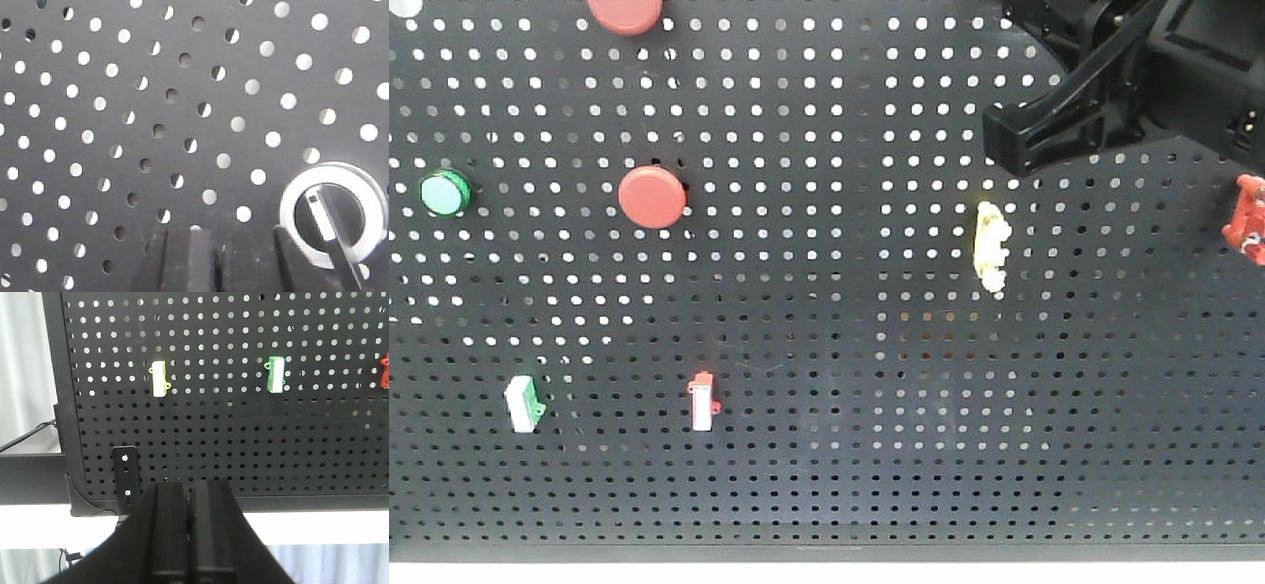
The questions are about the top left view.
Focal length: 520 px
Prompt: depth of the toggle switch at (334, 217)
Reply in plain English.
Response: Somewhere near 194 mm.

Prompt: depth of point (53, 60)
Reply in plain English.
Response: Somewhere near 255 mm.

Prompt: depth of point (127, 130)
Reply in plain English.
Response: Somewhere near 240 mm.

Prompt: depth of point (166, 205)
Reply in plain English.
Response: Somewhere near 232 mm.

Prompt: depth of point (372, 199)
Reply in plain English.
Response: Somewhere near 193 mm.

Prompt: depth of point (34, 156)
Reply in plain English.
Response: Somewhere near 260 mm.

